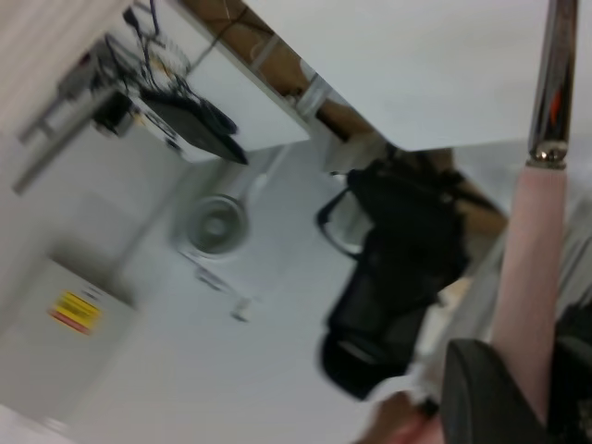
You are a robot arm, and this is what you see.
what is distance between point (x=289, y=32) and the pink spoon at (x=532, y=260)
In metres, please.
Answer: 0.64
From the camera's viewpoint, is point (x=289, y=200) closer in than the pink spoon at (x=532, y=260)? Yes or no?
Answer: no
Who is nearer to the camera, point (x=223, y=231) or point (x=152, y=329)?
Answer: point (x=223, y=231)
depth of point (x=399, y=304)
In metres, please.
Answer: 2.61
Range to point (x=289, y=32)? In metres, please.
Answer: 0.71
